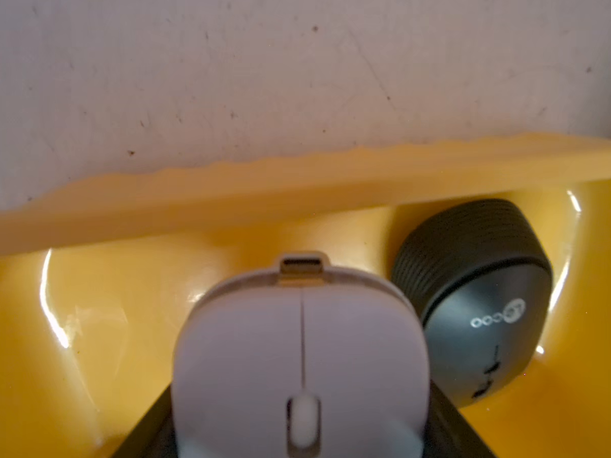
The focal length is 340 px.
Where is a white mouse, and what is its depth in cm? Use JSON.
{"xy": [300, 386], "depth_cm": 6.7}
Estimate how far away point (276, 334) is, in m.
0.07
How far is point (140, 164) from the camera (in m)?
0.11
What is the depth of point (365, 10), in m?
0.11
